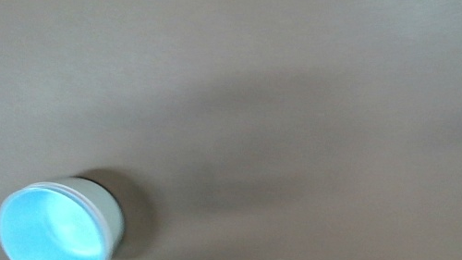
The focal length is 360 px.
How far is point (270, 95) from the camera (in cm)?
36.0
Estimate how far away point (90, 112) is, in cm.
39.1
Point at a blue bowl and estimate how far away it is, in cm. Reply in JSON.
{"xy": [54, 233], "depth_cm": 39.7}
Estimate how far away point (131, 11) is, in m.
0.358
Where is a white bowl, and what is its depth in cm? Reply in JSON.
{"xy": [111, 207], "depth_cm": 39.2}
